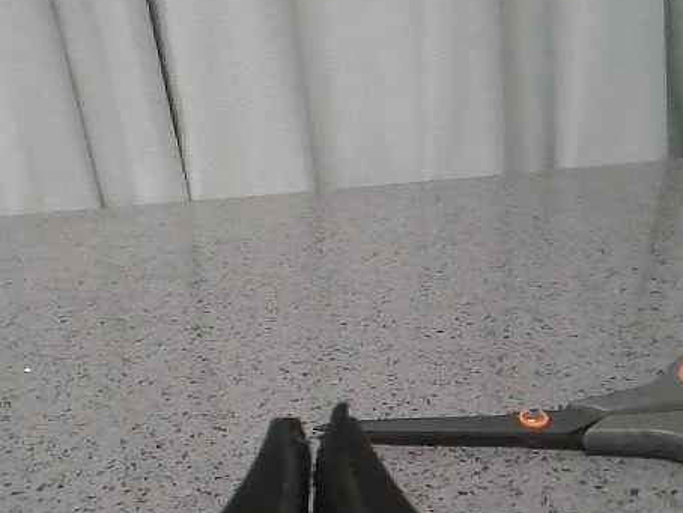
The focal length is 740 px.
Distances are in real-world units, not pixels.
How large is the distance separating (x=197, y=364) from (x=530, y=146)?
388mm

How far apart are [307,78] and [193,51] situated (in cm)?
9.5

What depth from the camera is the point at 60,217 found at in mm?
583

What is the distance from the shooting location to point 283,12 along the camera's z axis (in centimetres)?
56.5

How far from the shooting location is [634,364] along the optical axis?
327mm

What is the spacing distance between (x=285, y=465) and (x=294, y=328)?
281 mm

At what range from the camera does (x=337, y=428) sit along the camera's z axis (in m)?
0.108

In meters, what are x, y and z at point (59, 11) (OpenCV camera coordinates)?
(-0.213, -0.185, 0.556)

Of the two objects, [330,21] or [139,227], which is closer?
[139,227]

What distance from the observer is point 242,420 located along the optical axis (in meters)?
0.300

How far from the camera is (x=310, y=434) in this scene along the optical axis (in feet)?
0.344

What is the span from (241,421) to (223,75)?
34.1cm

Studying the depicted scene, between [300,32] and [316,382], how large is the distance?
35.1 centimetres

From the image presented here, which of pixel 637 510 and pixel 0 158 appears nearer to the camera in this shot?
pixel 637 510

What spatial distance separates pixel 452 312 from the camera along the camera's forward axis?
1.255 feet

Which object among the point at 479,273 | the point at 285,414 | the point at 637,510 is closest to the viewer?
the point at 637,510

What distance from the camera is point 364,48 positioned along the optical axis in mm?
592

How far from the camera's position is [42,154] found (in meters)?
0.578

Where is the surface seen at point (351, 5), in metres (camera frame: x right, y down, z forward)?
(0.007, -0.196, 0.582)

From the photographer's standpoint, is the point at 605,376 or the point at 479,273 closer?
the point at 605,376

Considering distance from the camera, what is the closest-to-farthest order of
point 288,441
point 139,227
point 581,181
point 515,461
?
point 288,441, point 515,461, point 139,227, point 581,181

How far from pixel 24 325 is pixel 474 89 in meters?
0.374

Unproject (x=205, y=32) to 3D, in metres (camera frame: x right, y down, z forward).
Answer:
(-0.102, -0.168, 0.554)
